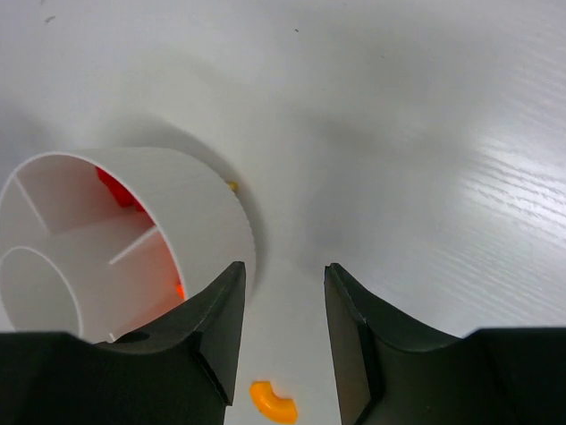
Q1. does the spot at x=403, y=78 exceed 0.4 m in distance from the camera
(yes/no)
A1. no

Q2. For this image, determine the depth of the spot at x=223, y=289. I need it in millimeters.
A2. 108 mm

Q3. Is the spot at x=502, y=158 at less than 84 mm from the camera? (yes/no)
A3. no

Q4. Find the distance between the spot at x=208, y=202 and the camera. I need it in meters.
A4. 0.198 m

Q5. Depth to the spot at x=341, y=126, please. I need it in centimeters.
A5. 21.3 cm

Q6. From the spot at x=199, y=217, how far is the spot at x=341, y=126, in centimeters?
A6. 10.0 cm

